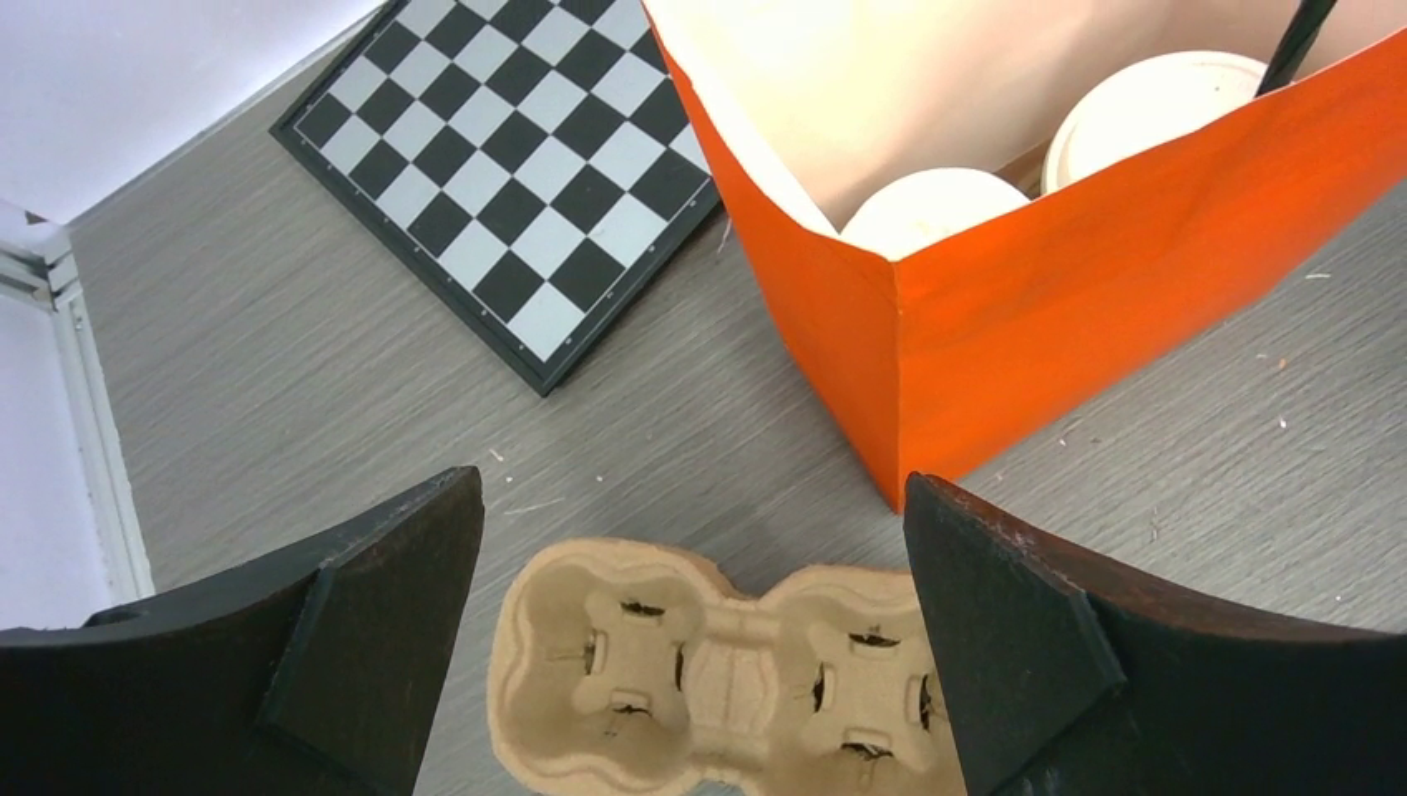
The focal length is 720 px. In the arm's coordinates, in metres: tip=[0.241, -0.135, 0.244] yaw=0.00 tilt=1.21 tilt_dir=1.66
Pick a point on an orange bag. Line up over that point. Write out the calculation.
Orange bag: at (959, 340)
Where the gripper would land: (804, 582)
Gap right in the image ≈ 0.058 m
Gap up in the image ≈ 0.031 m
Image right, in the arm's axes = (cos(yaw), sin(yaw)) = (cos(0.00), sin(0.00)) = (1.000, 0.000)
Image up, in the arm's axes = (-sin(yaw), cos(yaw)) = (0.000, 1.000)
Move = gap right × image right + gap up × image up = 0.058 × (1.000, 0.000) + 0.031 × (0.000, 1.000) = (0.058, 0.031) m
Goal = tip + move = (0.241, -0.135) + (0.058, 0.031) = (0.299, -0.104) m
Distance to move = √(0.058² + 0.031²) = 0.066 m
Lined up before moving (within 0.02 m)? 0.066 ≥ 0.02, so no
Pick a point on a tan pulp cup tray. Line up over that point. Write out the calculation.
Tan pulp cup tray: at (623, 708)
Where the gripper would land: (804, 582)
Gap right in the image ≈ -0.084 m
Gap up in the image ≈ -0.059 m
Image right, in the arm's axes = (cos(yaw), sin(yaw)) = (cos(0.00), sin(0.00)) = (1.000, 0.000)
Image up, in the arm's axes = (-sin(yaw), cos(yaw)) = (0.000, 1.000)
Move = gap right × image right + gap up × image up = -0.084 × (1.000, 0.000) + (-0.059) × (0.000, 1.000) = (-0.084, -0.059) m
Goal = tip + move = (0.241, -0.135) + (-0.084, -0.059) = (0.157, -0.194) m
Distance to move = √((-0.084)² + (-0.059)²) = 0.103 m
Lined up before moving (within 0.02 m)? 0.103 ≥ 0.02, so no
